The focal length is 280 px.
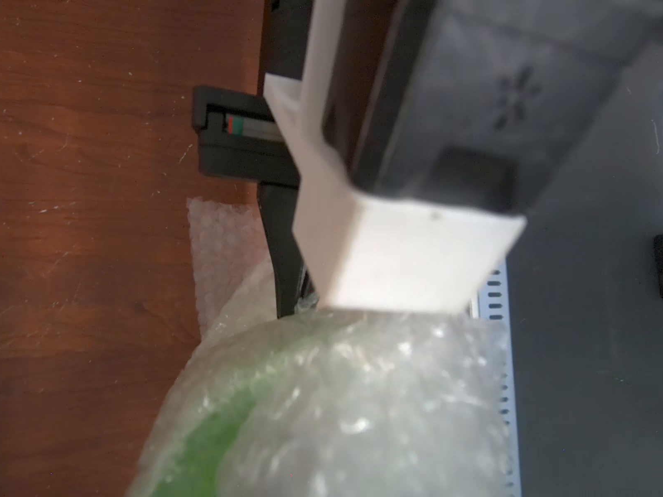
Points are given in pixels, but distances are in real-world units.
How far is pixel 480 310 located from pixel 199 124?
301 mm

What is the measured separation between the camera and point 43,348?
6.52 inches

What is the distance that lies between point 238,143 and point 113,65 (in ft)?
0.60

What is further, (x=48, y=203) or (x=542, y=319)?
(x=542, y=319)

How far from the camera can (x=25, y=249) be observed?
0.17 metres

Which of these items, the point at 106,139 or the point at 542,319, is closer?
the point at 106,139

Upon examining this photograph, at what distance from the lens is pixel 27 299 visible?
16.4 cm

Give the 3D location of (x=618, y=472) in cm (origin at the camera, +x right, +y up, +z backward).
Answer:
(33.2, -24.4, -35.7)

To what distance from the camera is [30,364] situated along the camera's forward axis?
6.39 inches

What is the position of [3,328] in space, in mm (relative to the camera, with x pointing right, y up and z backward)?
(-215, -49, -158)

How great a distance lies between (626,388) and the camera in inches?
14.59

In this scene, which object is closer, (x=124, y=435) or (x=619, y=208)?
(x=124, y=435)

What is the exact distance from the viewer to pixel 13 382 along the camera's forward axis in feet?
0.52

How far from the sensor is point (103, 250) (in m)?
0.18

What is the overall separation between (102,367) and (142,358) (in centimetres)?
2.5

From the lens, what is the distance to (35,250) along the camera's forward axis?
168 mm

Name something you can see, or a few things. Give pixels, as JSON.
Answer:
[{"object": "wrap", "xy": [361, 400]}]

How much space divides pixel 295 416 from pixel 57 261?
8.48 inches
